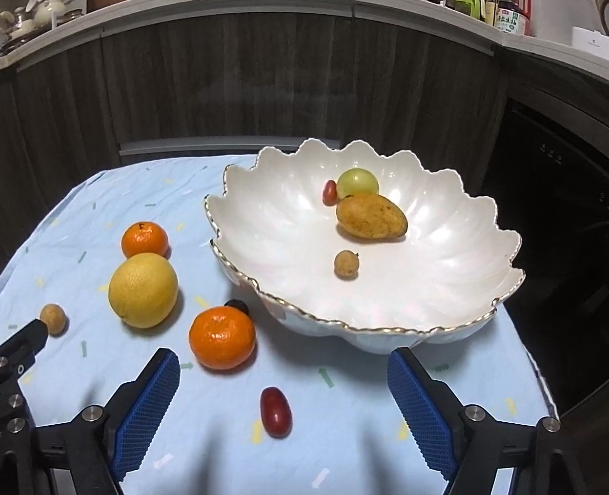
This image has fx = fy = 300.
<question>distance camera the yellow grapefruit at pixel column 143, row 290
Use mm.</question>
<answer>191 millimetres.</answer>
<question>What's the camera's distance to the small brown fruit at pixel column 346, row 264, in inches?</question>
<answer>10.1 inches.</answer>
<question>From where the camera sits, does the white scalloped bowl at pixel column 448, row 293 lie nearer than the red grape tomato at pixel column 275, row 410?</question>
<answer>No.</answer>
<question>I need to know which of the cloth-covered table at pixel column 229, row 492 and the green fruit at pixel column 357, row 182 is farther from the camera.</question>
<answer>The green fruit.</answer>
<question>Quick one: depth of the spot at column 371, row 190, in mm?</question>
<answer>327 millimetres.</answer>
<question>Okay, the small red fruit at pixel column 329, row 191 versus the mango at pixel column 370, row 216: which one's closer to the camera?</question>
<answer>The mango.</answer>
